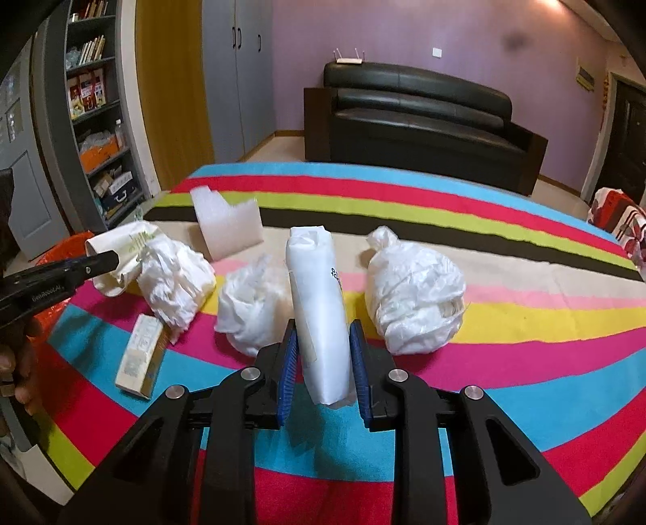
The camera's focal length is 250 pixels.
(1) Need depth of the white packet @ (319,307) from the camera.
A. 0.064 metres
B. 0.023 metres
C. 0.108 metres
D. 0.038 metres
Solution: C. 0.108 metres
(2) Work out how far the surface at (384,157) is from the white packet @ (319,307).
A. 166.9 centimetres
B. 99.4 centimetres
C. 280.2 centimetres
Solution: A. 166.9 centimetres
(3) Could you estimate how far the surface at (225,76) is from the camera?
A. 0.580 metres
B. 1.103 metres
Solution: B. 1.103 metres
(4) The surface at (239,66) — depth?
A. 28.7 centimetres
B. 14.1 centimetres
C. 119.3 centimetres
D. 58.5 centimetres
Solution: C. 119.3 centimetres
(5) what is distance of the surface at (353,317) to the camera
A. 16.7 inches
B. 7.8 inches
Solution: B. 7.8 inches
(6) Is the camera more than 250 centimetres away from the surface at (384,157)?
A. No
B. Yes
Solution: A. No
